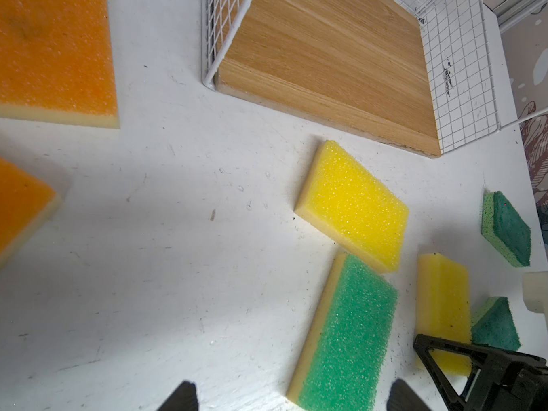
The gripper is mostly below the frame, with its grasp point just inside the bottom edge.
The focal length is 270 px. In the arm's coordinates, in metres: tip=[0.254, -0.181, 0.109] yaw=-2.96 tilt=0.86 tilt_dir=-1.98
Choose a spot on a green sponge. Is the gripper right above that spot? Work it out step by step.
Green sponge: at (345, 347)
Spot straight below the gripper: (203, 351)
Offset right in the image: about 0.103 m
Offset up in the image: about -0.005 m
Image right, in the arm's axes = (cos(yaw), sin(yaw)) = (cos(-2.96), sin(-2.96)) = (-0.984, -0.181)
Image up, in the arm's axes = (-sin(yaw), cos(yaw)) = (0.181, -0.984)
Move = offset right * image right + offset up * image up = 0.103 * (-0.984, -0.181) + (-0.005) * (0.181, -0.984) = (-0.102, -0.014) m
New position = tip + move = (0.254, -0.181) + (-0.102, -0.014) = (0.152, -0.195) m
Distance to move = sqrt((-0.102)^2 + (-0.014)^2) = 0.103 m
Lined up (within 0.02 m)? 0.103 >= 0.02, so no
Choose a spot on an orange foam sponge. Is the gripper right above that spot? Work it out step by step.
Orange foam sponge: at (22, 57)
Spot straight below the gripper: (203, 351)
Offset right in the image: about -0.103 m
Offset up in the image: about 0.138 m
Image right, in the arm's axes = (cos(yaw), sin(yaw)) = (cos(-2.96), sin(-2.96)) = (-0.984, -0.181)
Image up, in the arm's axes = (-sin(yaw), cos(yaw)) = (0.181, -0.984)
Move = offset right * image right + offset up * image up = -0.103 * (-0.984, -0.181) + 0.138 * (0.181, -0.984) = (0.126, -0.117) m
New position = tip + move = (0.254, -0.181) + (0.126, -0.117) = (0.380, -0.298) m
Distance to move = sqrt(0.126^2 + (-0.117)^2) = 0.172 m
Lined up (within 0.02 m)? 0.172 >= 0.02, so no
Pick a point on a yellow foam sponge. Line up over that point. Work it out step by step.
Yellow foam sponge: at (347, 204)
Spot straight below the gripper: (203, 351)
Offset right in the image: about 0.111 m
Offset up in the image: about 0.106 m
Image right, in the arm's axes = (cos(yaw), sin(yaw)) = (cos(-2.96), sin(-2.96)) = (-0.984, -0.181)
Image up, in the arm's axes = (-sin(yaw), cos(yaw)) = (0.181, -0.984)
Move = offset right * image right + offset up * image up = 0.111 * (-0.984, -0.181) + 0.106 * (0.181, -0.984) = (-0.090, -0.124) m
New position = tip + move = (0.254, -0.181) + (-0.090, -0.124) = (0.164, -0.305) m
Distance to move = sqrt((-0.090)^2 + (-0.124)^2) = 0.153 m
Lined up before the move (within 0.02 m)? 0.153 >= 0.02, so no
